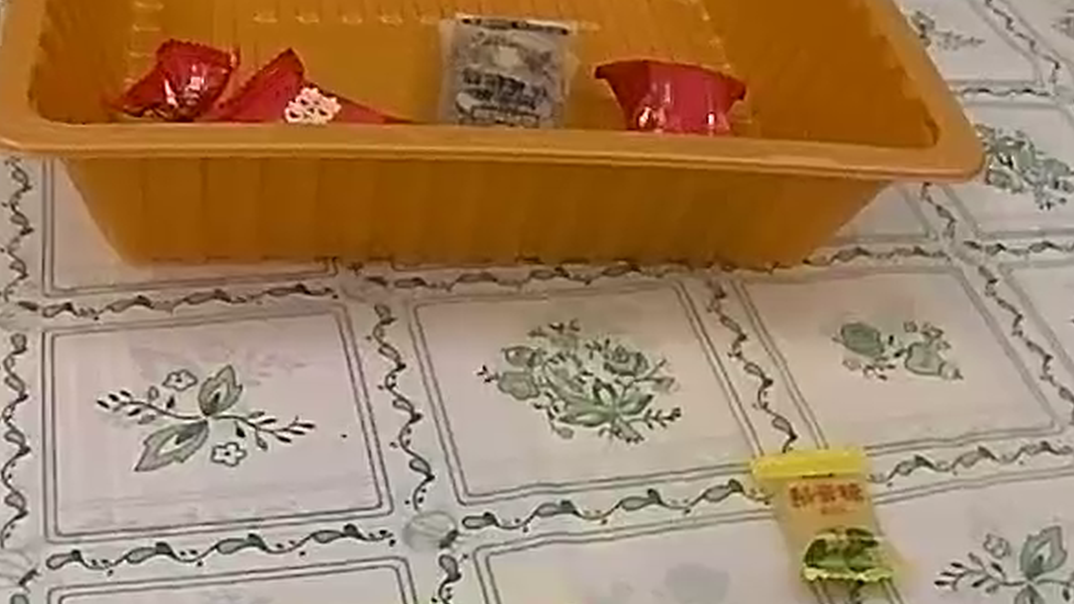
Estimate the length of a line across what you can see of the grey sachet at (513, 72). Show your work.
True span ≈ 4.2 cm
Opposite edges: (441, 68), (573, 76)
Span in pixels = √((573 - 441)² + (76 - 68)²) = 132 px
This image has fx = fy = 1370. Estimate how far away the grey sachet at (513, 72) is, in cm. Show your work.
Depth = focal length × true span / span in pixels = 1370 × 4.2 / 132 = 43.6 cm
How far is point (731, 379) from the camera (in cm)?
37.3
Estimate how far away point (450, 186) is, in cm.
35.8
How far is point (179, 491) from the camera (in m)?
0.33
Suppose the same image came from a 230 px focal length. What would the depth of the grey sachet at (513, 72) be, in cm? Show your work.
Depth = focal length × true span / span in pixels = 230 × 4.2 / 132 = 7.3 cm
